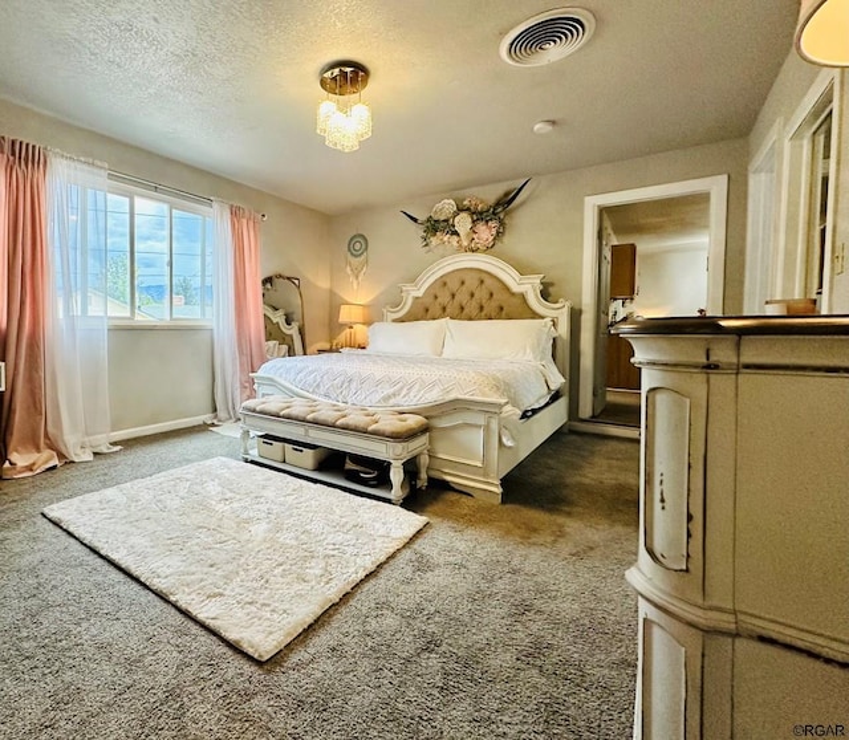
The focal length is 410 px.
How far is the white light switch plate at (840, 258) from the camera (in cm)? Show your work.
Endpoints: (840, 242), (840, 274)
Actual span ≈ 12.3 cm
Apparent span = 274 - 242 = 32 px
Distance from the camera = focal length · actual span / apparent span = 410 · 12.3 / 32 = 157.6 cm
